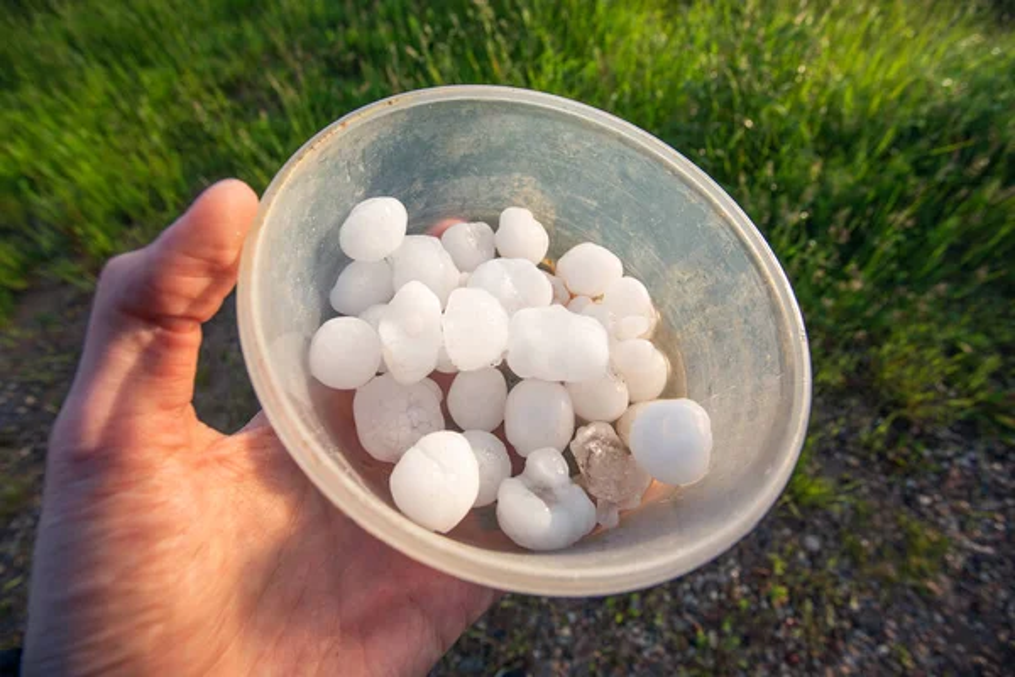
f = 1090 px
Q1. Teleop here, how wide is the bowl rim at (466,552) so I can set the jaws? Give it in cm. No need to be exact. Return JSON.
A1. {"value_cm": 12}

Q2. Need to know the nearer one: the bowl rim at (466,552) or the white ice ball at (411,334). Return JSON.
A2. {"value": "bowl rim"}

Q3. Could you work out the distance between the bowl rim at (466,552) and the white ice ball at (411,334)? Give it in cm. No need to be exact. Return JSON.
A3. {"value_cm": 6}

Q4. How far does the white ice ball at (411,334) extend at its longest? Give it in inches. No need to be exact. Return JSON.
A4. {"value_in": 1}

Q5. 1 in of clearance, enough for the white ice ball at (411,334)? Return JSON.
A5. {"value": true}

